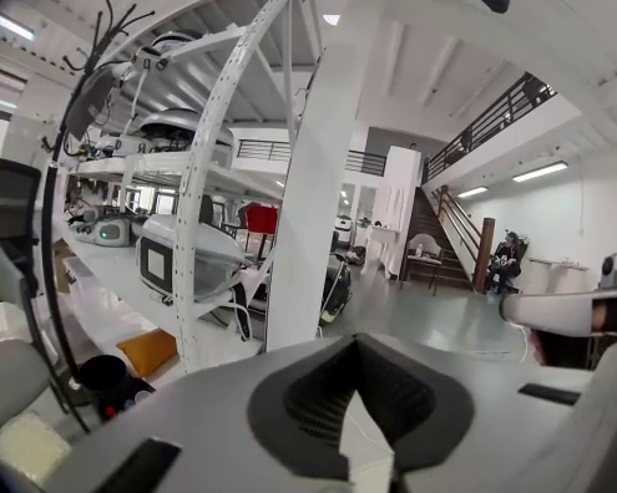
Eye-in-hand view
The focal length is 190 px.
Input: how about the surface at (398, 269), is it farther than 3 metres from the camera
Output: No
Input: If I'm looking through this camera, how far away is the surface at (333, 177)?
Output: 0.747 metres
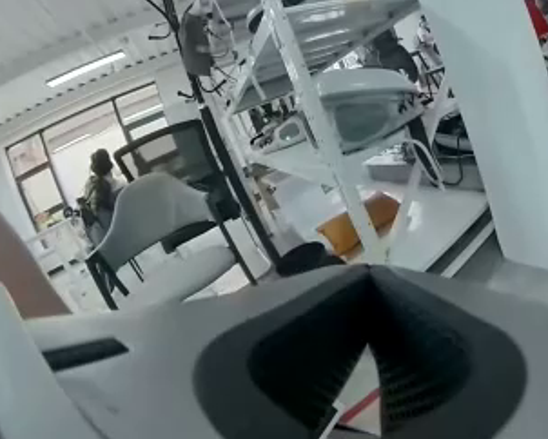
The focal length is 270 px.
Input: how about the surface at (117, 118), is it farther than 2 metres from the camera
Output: Yes
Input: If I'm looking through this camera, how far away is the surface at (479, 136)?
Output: 0.601 metres
